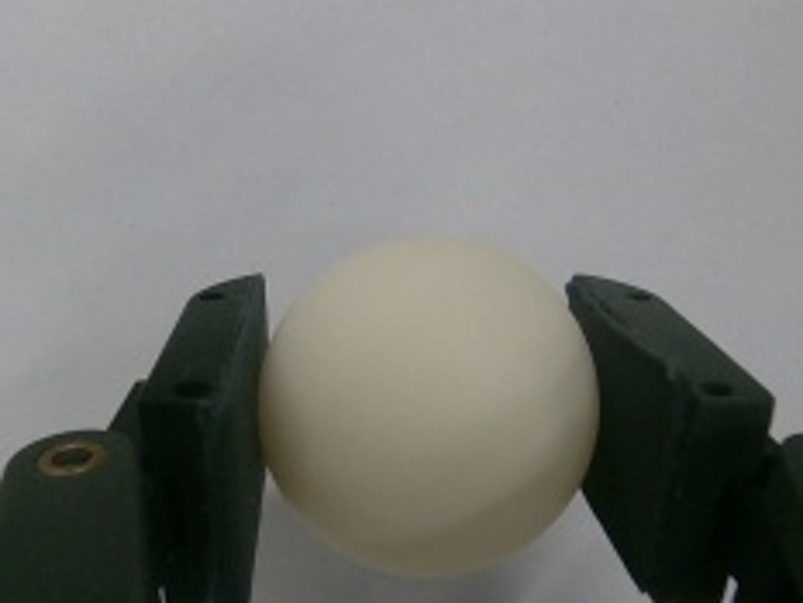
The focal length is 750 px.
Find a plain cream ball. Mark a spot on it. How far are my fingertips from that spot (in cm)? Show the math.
Where the fingertips would meet: at (401, 371), depth ≈ 10.8 cm
Plain cream ball: at (429, 404), depth ≈ 9.2 cm
Forward = object depth - fingertip depth = 9.2 - 10.8 = -1.6 cm
Right of the fingertips ≈ 0.3 cm
Down from the fingertips ≈ 0.5 cm
Total distance = √(forward² + right² + down²) = √((-1.6)² + 0.3² + 0.5²) = 1.7 cm
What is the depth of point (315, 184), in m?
0.146
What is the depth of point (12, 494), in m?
0.073
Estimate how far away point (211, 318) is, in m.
0.101
